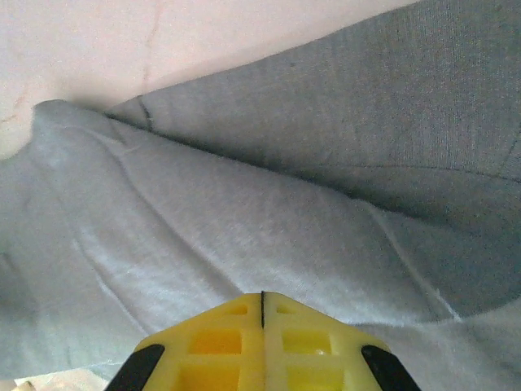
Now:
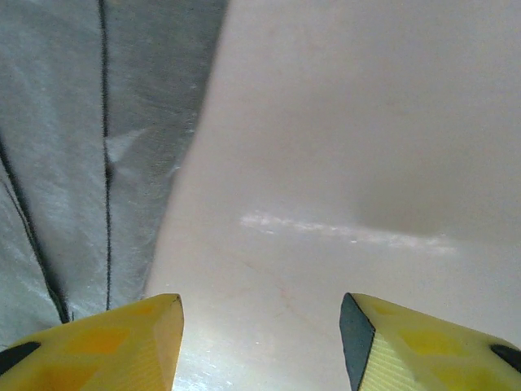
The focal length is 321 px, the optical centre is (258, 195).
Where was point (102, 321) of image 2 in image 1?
on the gripper
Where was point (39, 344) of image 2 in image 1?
on the gripper
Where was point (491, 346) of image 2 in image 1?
on the gripper
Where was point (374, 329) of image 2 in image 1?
on the gripper
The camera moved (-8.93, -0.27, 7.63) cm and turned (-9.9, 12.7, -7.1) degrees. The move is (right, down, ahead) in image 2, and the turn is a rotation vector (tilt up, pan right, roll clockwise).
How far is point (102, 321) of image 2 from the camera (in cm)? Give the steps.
Match in image 1: it moves with the camera, so can't triangulate
Estimated depth ≈ 7.3 cm
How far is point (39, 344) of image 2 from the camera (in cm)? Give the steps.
Match in image 1: it moves with the camera, so can't triangulate
Estimated depth ≈ 6.4 cm
